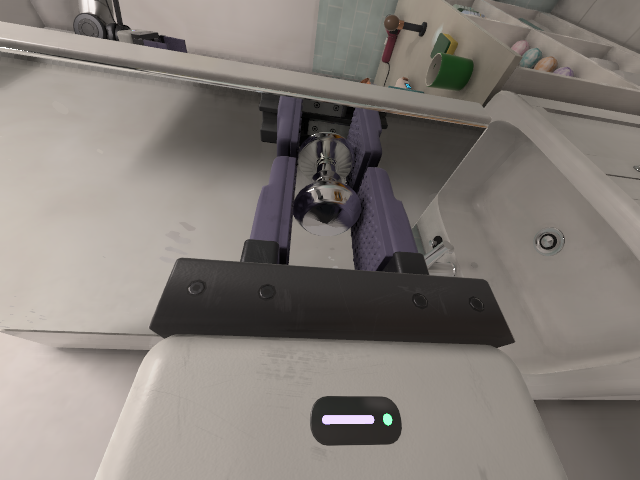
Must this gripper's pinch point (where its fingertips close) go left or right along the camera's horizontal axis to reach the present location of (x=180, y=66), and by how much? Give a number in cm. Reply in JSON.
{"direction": "left", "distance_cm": 5.7}

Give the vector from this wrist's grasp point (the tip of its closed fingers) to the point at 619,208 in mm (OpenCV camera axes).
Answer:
(412, -17, 200)

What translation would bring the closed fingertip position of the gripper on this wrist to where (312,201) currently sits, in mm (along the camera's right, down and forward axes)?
(-7, 9, -22)

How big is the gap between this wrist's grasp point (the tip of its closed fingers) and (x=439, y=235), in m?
0.70

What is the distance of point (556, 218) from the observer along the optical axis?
1.746ft

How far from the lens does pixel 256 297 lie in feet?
0.20

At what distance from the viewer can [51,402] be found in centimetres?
44.7

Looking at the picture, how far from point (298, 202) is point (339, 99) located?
0.05 metres

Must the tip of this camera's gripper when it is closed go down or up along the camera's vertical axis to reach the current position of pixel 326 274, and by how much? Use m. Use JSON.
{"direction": "down", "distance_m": 0.037}

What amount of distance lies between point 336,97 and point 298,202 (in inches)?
1.84

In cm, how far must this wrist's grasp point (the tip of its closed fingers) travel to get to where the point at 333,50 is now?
171.1

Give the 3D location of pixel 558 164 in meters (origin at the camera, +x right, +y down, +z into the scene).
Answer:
(0.414, -0.131, 0.411)

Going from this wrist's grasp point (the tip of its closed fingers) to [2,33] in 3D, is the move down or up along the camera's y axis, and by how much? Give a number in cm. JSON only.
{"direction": "up", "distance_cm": 4.8}

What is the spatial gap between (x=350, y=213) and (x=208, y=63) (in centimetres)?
8.5

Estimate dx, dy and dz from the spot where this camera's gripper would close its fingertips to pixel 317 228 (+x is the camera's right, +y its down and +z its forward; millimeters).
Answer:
(-5, 21, -10)

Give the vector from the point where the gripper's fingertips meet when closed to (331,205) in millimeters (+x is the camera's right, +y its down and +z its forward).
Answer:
(2, 11, -22)

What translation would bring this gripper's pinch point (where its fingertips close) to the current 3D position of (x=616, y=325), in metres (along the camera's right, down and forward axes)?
(0.518, 0.177, 0.288)

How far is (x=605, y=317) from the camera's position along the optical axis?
433 millimetres

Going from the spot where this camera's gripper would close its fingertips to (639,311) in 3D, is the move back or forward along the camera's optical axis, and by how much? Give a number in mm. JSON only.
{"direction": "forward", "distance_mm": 263}

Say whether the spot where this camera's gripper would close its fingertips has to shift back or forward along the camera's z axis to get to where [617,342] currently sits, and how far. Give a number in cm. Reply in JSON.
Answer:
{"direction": "forward", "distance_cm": 27.8}
